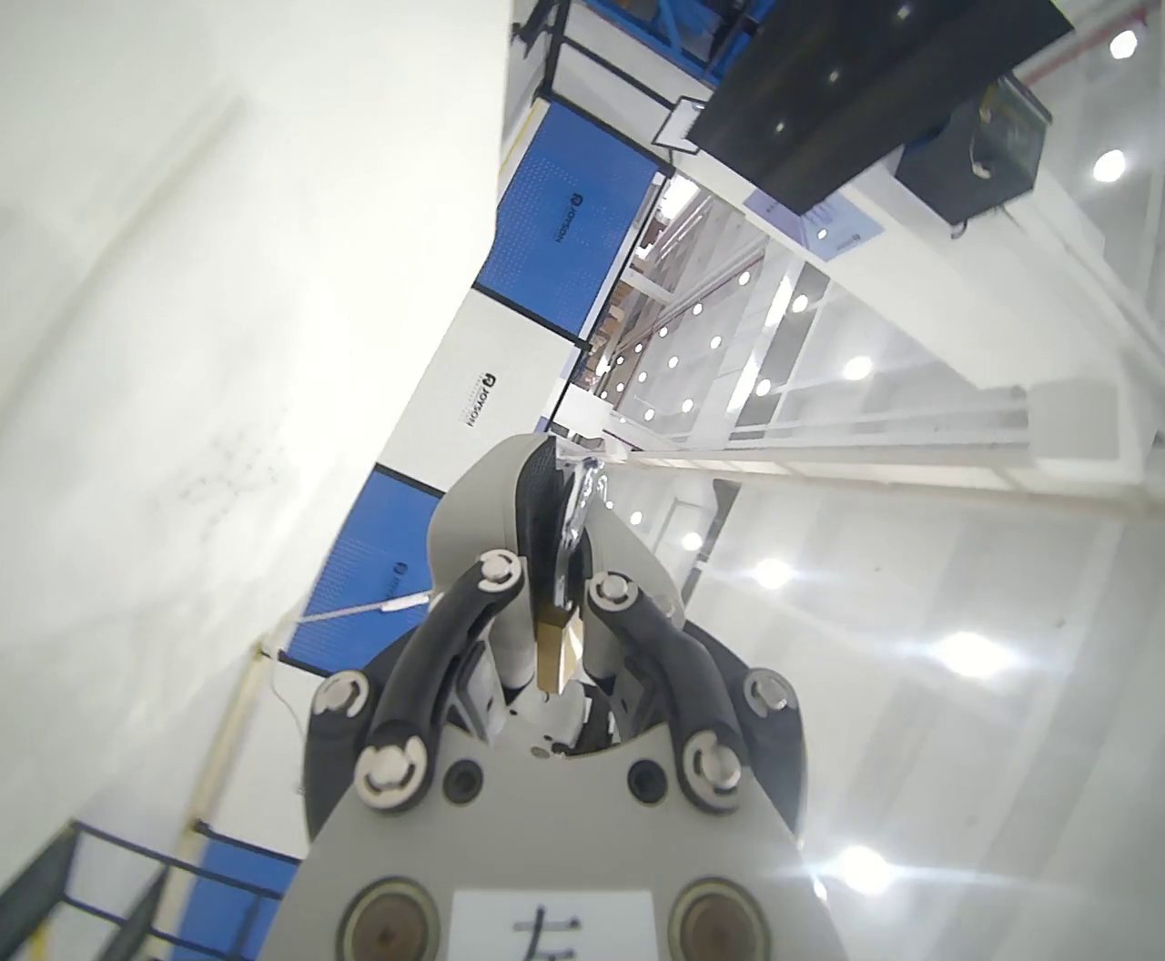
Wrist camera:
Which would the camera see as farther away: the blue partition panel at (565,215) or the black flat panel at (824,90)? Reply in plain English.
Ranking the blue partition panel at (565,215) and the black flat panel at (824,90) by depth, the farther comes out as the blue partition panel.
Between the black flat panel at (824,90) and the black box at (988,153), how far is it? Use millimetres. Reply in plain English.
The black box at (988,153) and the black flat panel at (824,90) are 1423 millimetres apart.
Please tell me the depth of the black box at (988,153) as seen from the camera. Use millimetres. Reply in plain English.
Looking through the camera, the black box at (988,153) is about 2174 millimetres away.
